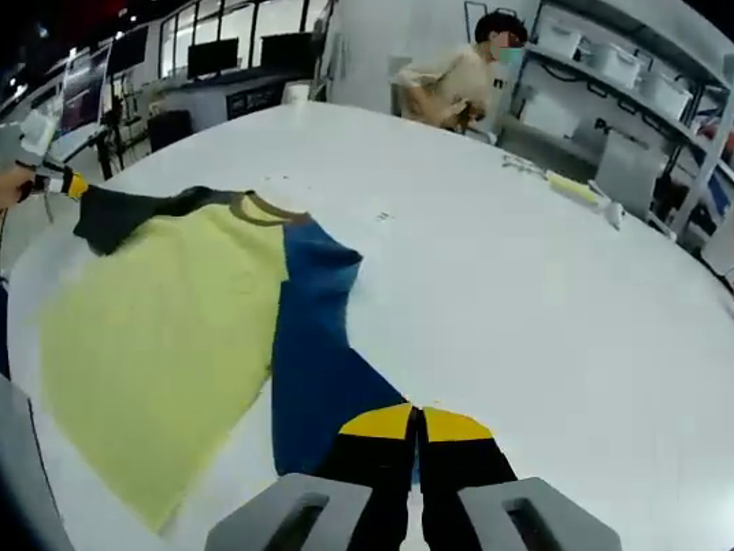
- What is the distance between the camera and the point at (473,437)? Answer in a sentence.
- Its depth is about 3.0 in.
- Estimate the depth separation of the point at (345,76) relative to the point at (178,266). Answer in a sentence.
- The point at (345,76) is farther by 73.3 in.
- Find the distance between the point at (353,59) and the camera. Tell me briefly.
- Looks like 80.4 in.
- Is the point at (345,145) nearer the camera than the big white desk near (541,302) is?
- no
